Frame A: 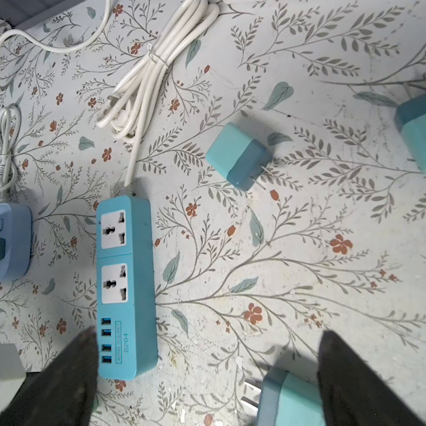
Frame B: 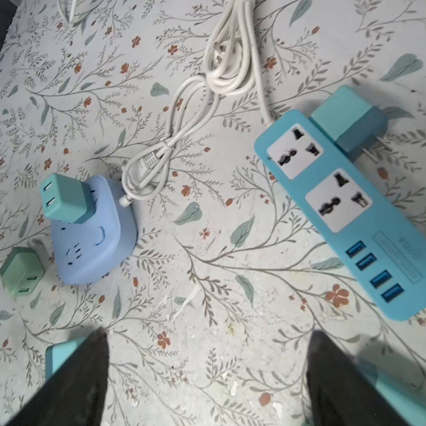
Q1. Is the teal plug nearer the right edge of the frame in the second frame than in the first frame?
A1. no

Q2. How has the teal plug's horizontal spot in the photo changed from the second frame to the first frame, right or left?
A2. right

